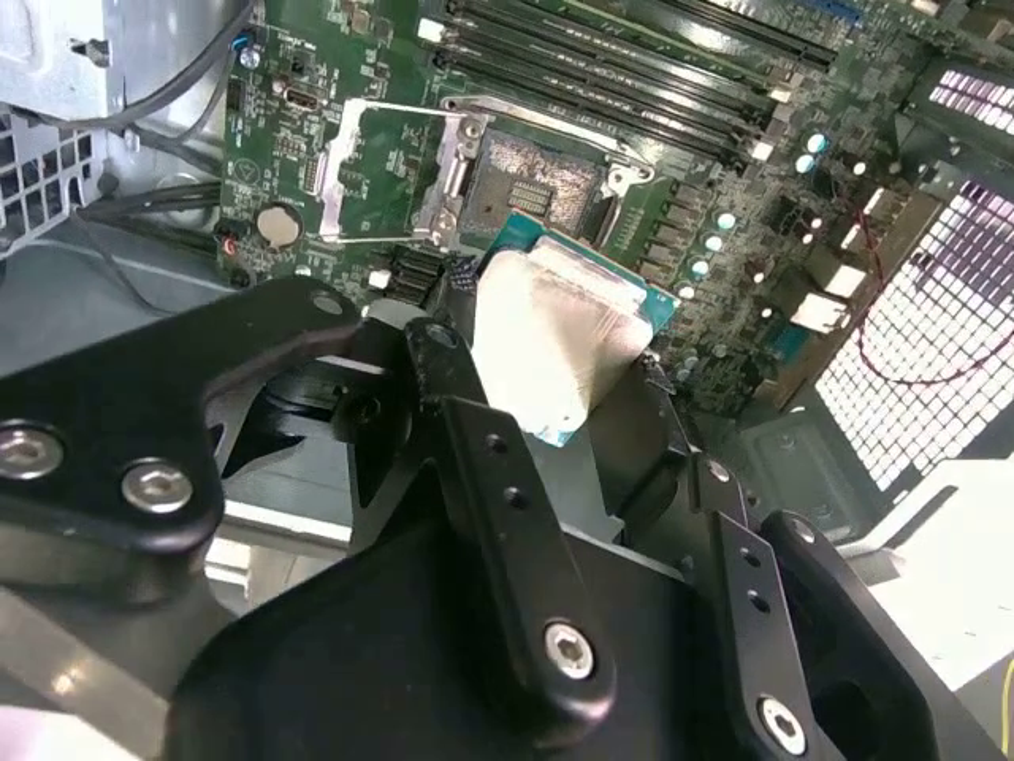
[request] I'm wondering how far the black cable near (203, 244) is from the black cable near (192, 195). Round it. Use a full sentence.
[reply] The black cable near (192, 195) and the black cable near (203, 244) sit about 1 inch from each other.
